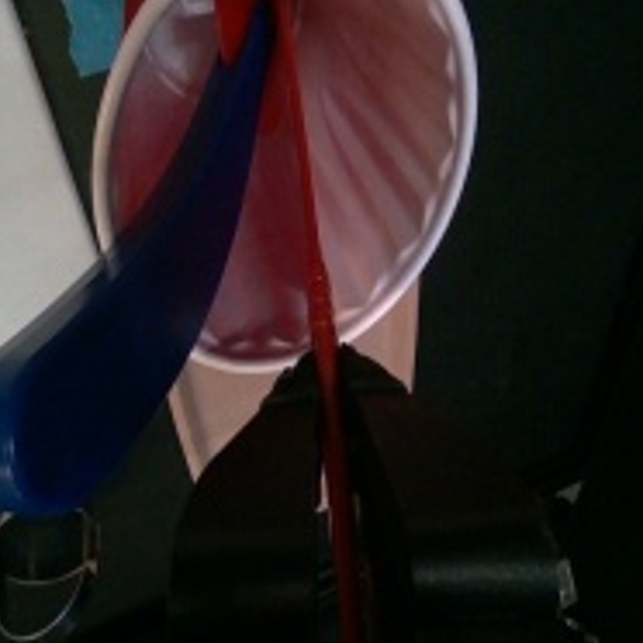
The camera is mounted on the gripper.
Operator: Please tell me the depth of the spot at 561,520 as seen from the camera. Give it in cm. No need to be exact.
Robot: 50 cm.
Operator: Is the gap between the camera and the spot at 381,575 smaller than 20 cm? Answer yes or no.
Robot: Yes.
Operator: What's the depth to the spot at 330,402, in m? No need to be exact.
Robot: 0.12 m.
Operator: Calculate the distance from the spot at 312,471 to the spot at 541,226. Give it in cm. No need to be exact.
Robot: 32 cm.
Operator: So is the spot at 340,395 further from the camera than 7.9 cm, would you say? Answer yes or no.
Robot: Yes.
